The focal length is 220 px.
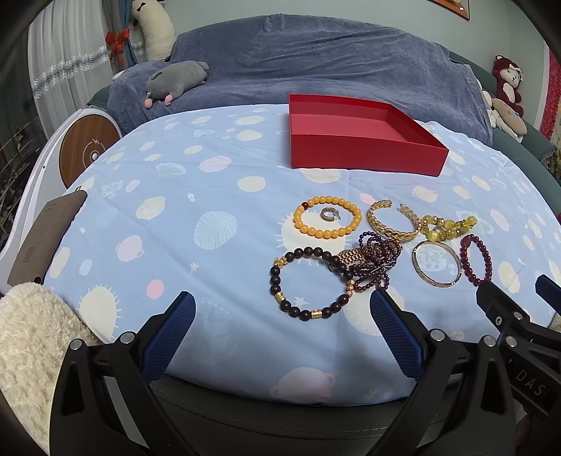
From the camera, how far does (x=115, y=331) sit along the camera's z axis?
128 mm

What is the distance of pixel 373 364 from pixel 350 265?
3.30 inches

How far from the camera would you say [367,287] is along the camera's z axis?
156 mm

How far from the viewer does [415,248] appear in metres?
0.179

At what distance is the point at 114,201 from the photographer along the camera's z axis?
0.249 meters

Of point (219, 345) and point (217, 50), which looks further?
point (217, 50)

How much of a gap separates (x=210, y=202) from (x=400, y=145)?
0.250 metres

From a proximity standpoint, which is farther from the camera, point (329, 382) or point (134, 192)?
point (134, 192)

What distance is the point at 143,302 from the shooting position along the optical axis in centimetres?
15.1

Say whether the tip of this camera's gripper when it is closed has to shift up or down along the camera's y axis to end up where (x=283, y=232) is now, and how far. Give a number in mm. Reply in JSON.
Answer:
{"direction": "up", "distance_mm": 31}

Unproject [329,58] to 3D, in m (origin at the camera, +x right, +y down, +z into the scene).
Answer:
(0.288, -1.006, 0.967)

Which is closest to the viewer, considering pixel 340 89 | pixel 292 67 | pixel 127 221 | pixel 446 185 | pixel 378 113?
pixel 127 221

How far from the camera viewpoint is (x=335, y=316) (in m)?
0.145

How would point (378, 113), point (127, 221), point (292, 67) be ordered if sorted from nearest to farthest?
point (127, 221)
point (378, 113)
point (292, 67)

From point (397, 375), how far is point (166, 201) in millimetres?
291

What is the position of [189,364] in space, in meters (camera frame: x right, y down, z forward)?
(-0.064, 0.096, 0.120)

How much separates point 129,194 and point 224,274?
21.6cm

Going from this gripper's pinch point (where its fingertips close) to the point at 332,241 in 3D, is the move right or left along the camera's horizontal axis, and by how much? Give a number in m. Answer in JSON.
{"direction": "right", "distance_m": 0.048}

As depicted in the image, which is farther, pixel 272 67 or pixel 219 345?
pixel 272 67

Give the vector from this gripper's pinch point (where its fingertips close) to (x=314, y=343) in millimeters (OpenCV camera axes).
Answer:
(23, 44, 1)

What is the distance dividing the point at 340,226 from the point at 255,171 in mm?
135

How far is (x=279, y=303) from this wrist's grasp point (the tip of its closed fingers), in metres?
0.031

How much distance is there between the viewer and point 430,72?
0.869 metres

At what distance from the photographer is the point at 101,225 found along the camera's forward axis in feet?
0.711

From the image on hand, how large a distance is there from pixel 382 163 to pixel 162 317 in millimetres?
294

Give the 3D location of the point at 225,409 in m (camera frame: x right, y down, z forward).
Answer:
(-0.038, 0.124, 0.104)

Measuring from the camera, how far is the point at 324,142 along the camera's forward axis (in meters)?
0.245
